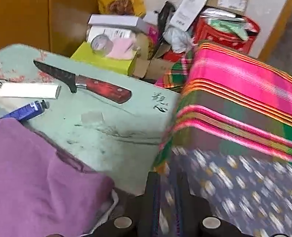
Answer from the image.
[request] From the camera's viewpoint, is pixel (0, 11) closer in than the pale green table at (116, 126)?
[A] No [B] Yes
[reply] [A] No
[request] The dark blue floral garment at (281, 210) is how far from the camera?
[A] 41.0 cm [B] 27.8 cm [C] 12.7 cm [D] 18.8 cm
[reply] [D] 18.8 cm
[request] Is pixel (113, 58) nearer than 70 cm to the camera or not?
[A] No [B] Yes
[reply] [A] No
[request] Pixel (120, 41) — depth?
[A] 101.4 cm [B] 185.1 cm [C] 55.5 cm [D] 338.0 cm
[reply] [A] 101.4 cm
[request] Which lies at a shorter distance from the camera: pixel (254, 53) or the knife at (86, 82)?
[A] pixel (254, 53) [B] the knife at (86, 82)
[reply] [B] the knife at (86, 82)
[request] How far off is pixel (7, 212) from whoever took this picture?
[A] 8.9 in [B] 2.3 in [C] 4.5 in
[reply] [A] 8.9 in
